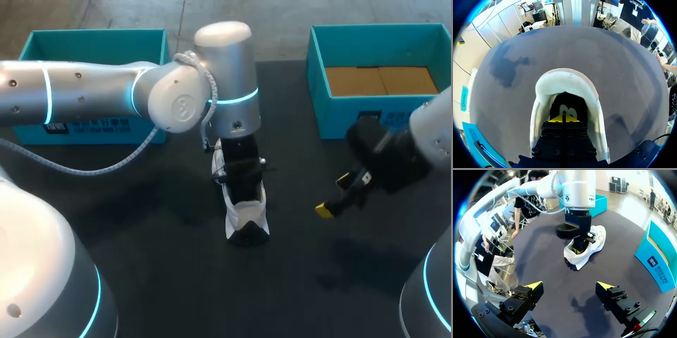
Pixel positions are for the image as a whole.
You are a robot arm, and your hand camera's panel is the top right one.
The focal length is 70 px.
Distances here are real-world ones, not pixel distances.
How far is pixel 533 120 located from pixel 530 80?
0.463 ft

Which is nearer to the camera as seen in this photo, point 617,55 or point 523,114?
point 523,114

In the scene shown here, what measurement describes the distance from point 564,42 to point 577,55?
7.7 centimetres

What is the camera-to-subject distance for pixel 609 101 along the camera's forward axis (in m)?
0.149

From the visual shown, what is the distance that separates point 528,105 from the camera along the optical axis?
0.164 meters

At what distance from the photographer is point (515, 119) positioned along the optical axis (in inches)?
5.99

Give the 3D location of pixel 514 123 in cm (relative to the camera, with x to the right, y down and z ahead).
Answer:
(-13.7, 10.2, 14.9)

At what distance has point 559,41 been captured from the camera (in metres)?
0.233

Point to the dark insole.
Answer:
(574, 104)

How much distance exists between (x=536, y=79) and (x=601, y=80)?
0.168m

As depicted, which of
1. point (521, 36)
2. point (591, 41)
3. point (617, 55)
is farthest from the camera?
point (521, 36)

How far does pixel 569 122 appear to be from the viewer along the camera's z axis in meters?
0.078

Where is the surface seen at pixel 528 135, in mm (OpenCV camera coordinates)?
(-89, 125, 136)

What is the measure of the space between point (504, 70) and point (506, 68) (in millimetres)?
15

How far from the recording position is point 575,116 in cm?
10.7

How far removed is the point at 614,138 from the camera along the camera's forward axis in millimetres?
113

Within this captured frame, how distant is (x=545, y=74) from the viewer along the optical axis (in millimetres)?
49

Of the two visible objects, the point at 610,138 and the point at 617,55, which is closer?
the point at 610,138
